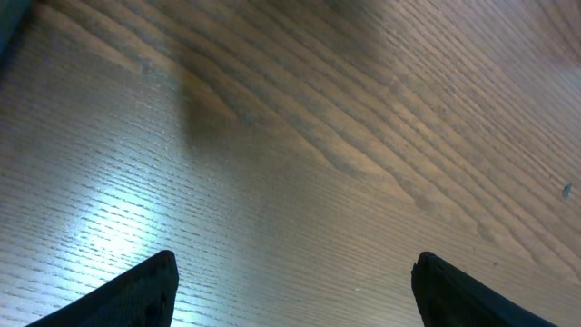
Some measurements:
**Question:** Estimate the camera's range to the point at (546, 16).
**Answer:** 25.4 centimetres

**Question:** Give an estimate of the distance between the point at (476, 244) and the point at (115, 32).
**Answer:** 33.4 centimetres

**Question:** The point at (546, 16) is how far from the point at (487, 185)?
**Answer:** 15.4 centimetres

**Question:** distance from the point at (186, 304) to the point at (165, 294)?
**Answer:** 12.9 centimetres

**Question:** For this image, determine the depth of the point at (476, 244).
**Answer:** 28.0 centimetres

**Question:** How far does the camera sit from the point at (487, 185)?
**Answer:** 27.1 centimetres

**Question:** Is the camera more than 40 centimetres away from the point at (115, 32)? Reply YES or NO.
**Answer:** NO

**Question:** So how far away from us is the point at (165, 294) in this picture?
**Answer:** 9.2 centimetres

